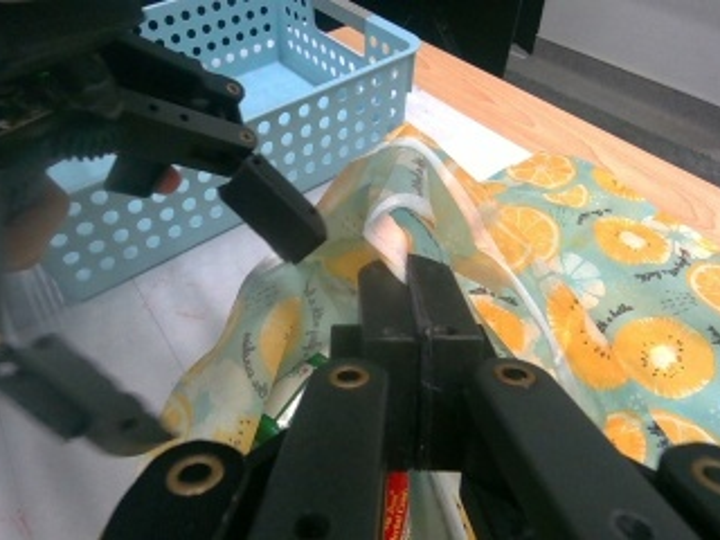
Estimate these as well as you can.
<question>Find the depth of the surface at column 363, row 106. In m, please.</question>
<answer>0.342</answer>
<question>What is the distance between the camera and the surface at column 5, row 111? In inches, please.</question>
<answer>5.0</answer>
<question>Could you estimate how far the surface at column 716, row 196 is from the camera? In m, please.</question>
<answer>0.373</answer>
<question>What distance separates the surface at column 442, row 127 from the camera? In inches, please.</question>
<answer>16.4</answer>
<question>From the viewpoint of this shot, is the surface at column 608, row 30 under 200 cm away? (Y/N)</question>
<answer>Y</answer>
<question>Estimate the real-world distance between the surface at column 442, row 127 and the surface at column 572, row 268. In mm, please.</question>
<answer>179</answer>
